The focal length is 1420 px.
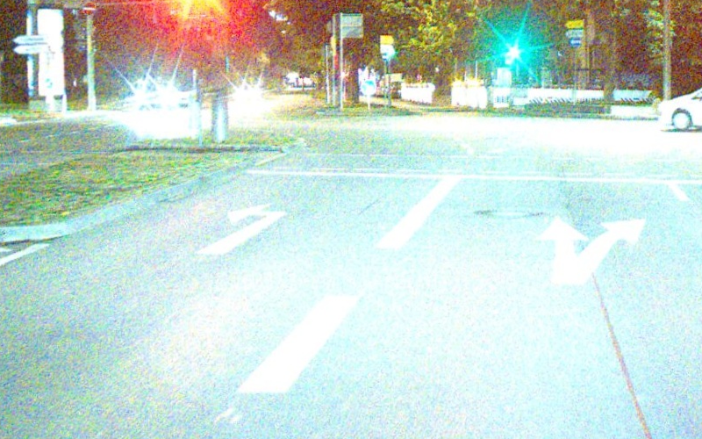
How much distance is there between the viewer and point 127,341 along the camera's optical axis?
8880 millimetres

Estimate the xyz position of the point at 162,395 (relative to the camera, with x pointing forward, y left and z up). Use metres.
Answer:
(7.28, 0.92, -0.82)

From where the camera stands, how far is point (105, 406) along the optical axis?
23.0ft

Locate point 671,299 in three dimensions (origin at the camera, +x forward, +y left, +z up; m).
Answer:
(10.26, -2.34, -0.57)

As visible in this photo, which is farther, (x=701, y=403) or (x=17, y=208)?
(x=17, y=208)

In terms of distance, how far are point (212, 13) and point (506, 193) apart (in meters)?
11.6

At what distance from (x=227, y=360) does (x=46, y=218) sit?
6860mm

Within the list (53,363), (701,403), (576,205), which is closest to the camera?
(701,403)

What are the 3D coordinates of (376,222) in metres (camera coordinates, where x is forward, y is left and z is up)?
(15.63, -0.28, -0.03)

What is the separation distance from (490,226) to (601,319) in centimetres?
586

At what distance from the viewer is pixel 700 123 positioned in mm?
39204

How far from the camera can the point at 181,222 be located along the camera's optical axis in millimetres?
15592

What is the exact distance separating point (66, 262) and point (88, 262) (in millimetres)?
172

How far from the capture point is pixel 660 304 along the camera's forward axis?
10094mm

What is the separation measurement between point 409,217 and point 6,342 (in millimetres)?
8051

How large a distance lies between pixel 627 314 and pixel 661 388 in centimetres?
246

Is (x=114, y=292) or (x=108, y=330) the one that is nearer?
(x=108, y=330)

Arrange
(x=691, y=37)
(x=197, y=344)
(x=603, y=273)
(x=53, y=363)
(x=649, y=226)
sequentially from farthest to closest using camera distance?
(x=691, y=37), (x=649, y=226), (x=603, y=273), (x=197, y=344), (x=53, y=363)

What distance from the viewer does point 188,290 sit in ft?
35.1

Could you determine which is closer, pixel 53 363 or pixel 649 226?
pixel 53 363

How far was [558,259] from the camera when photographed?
41.0 ft

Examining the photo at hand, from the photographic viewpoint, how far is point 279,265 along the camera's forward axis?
1204 centimetres

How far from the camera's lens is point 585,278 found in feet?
36.7
